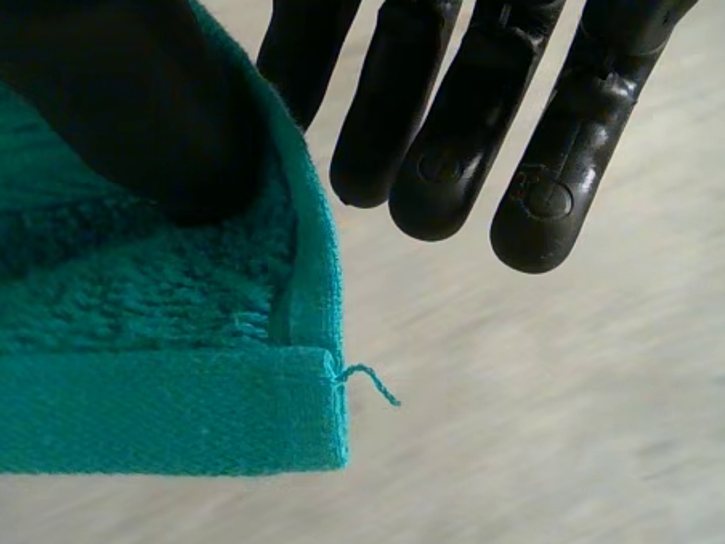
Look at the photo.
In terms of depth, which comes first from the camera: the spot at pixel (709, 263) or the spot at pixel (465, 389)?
spot at pixel (465, 389)
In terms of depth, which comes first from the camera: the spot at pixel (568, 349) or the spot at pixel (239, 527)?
spot at pixel (239, 527)
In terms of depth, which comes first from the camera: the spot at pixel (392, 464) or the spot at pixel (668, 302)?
spot at pixel (392, 464)
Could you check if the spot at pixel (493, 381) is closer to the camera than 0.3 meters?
no
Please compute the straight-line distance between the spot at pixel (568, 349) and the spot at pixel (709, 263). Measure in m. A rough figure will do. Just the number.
0.20
